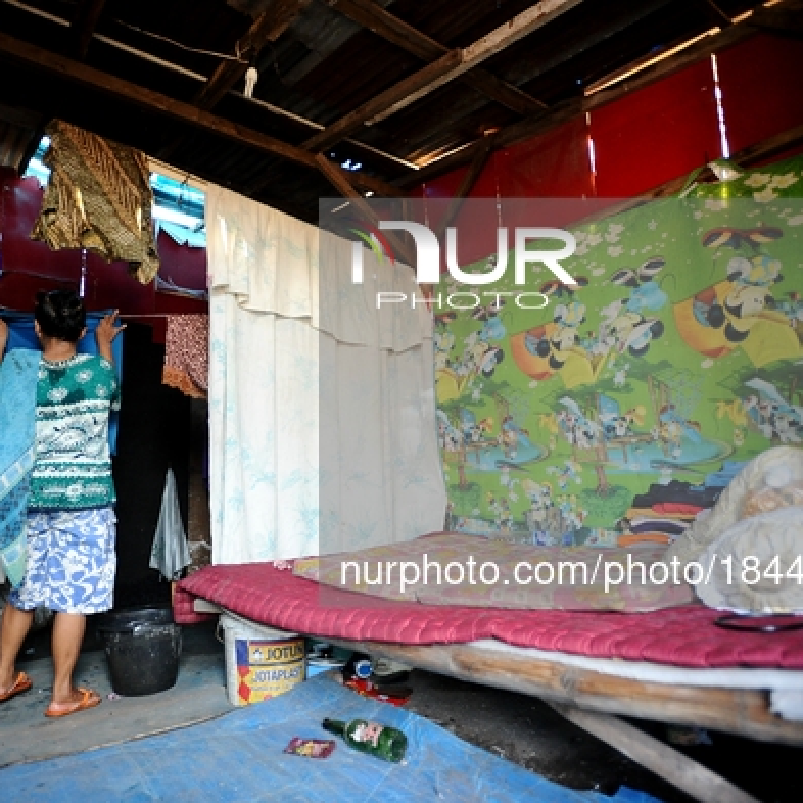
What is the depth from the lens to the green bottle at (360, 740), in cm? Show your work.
Edges: (322, 721), (407, 749)
True size parallel to the image plane: about 33.6 cm
Size in pixels = sqrt((407 - 322)^2 + (749 - 721)^2) = 89 px
Focal length: about 570 px
Distance = focal length * true size / size in pixels = 570 * 33.6 / 89 = 215.2 cm
